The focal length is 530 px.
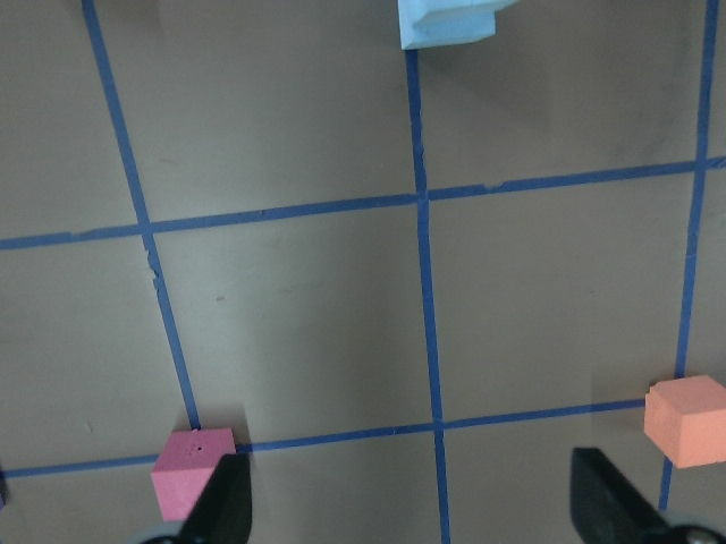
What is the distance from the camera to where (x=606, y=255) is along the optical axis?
479 millimetres

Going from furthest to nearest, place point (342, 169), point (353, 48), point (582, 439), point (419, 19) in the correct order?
point (582, 439)
point (342, 169)
point (353, 48)
point (419, 19)

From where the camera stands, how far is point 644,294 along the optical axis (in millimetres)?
493

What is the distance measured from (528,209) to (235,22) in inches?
11.18

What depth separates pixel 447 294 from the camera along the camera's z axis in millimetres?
485

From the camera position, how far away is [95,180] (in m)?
0.437

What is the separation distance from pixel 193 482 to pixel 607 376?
1.330 feet

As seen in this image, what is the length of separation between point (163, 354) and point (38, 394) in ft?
0.429

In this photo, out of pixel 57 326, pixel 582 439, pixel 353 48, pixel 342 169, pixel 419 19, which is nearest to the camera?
pixel 419 19

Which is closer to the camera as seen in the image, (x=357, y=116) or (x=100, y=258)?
(x=357, y=116)

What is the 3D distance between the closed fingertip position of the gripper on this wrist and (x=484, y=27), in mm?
307

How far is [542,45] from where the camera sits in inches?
16.45

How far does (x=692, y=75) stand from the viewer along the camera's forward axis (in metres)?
0.430

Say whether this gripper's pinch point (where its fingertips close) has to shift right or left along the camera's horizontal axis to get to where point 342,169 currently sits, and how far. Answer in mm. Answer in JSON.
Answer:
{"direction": "left", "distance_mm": 33}

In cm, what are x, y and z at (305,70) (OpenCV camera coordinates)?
(-4.8, -16.1, 41.6)

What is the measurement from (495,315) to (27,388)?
1.469 ft

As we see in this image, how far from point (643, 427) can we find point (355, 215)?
1.220 feet

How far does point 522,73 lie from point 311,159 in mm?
184

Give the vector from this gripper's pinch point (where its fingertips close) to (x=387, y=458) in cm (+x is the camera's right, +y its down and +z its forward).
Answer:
(1.0, 13.3, 38.2)

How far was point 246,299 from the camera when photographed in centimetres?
47.8

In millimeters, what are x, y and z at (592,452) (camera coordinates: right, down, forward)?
(60, 47, 139)

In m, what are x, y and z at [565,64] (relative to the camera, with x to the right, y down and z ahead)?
(0.160, -0.169, 0.423)

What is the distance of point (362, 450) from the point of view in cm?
53.7

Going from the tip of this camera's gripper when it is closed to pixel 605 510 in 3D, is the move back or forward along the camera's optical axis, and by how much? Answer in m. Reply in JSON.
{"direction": "back", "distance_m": 0.037}

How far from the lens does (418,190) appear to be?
452mm

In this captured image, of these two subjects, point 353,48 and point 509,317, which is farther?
point 509,317
